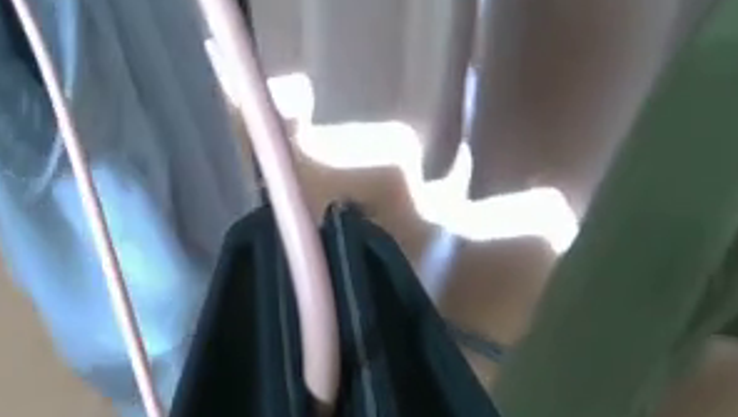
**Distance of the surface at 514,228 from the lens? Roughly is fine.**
116 cm.

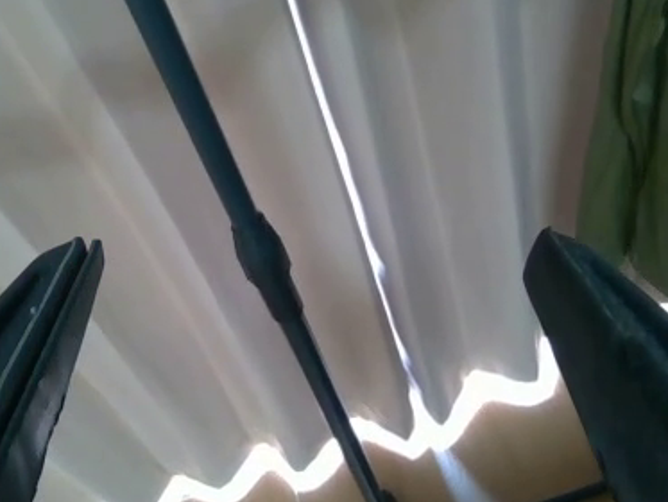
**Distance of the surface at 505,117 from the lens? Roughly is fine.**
67 cm.

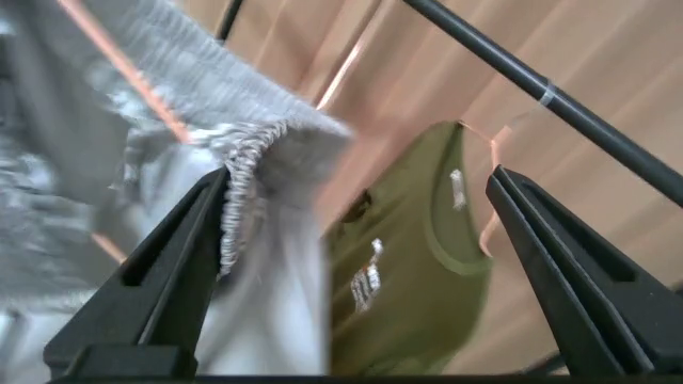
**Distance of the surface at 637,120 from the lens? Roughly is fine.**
51 cm.

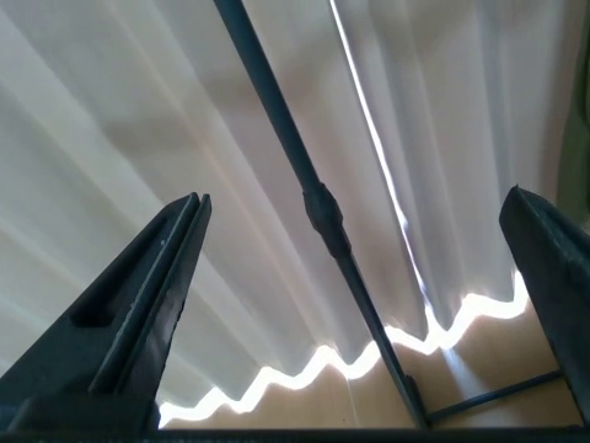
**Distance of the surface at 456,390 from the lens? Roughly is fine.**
97 cm.

